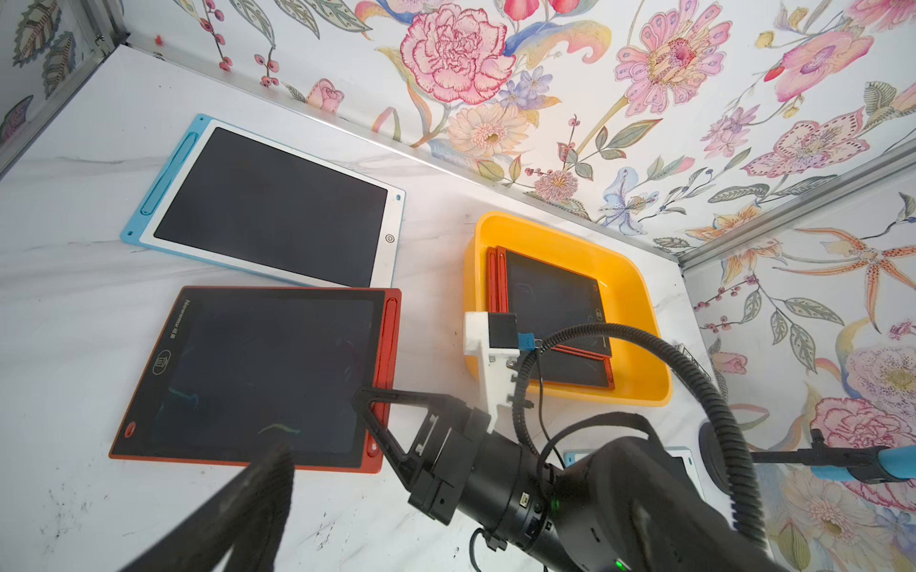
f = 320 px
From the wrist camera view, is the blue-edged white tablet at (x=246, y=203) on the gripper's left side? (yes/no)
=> yes
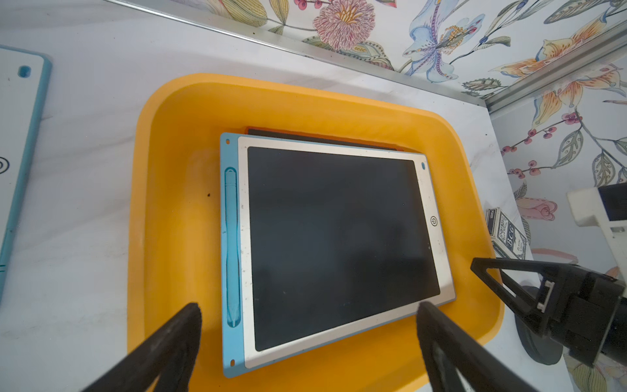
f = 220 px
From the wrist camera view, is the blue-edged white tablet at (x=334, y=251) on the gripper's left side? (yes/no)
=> no
